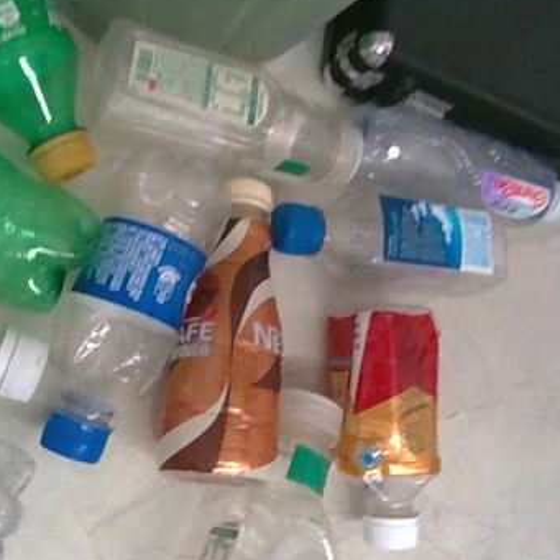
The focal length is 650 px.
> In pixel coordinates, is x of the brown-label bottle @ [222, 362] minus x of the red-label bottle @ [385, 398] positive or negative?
Negative.
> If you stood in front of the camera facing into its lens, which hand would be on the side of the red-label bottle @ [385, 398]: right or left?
Left.
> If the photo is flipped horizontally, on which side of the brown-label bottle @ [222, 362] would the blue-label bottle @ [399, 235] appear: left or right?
Left.
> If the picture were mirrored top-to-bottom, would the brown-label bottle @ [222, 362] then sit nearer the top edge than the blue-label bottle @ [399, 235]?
Yes.
